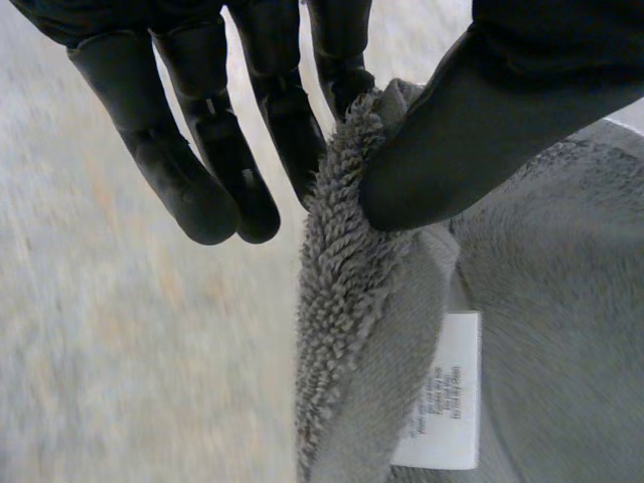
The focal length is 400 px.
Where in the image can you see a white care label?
(443, 393)

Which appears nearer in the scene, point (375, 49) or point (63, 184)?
point (63, 184)

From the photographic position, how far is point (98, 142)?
57.0cm

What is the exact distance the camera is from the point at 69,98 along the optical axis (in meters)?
0.578

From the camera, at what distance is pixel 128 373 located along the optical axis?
0.511 meters

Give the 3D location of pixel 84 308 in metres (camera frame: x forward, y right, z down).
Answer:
(0.521, -0.318, 0.085)

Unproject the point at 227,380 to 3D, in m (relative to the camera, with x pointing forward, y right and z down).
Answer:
(0.525, -0.127, 0.181)

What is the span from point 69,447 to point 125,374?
0.102 m

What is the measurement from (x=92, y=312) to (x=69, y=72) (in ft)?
1.184

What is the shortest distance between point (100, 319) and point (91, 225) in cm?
13.1

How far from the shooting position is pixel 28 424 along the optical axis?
484mm

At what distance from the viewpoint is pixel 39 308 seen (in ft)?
1.688

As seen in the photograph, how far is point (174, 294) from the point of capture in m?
0.540

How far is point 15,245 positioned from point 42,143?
0.150 metres

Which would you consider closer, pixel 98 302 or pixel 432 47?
pixel 98 302

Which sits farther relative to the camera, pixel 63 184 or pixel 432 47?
pixel 432 47

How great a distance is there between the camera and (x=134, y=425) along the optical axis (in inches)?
19.64

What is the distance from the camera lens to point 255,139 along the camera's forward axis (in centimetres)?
60.2
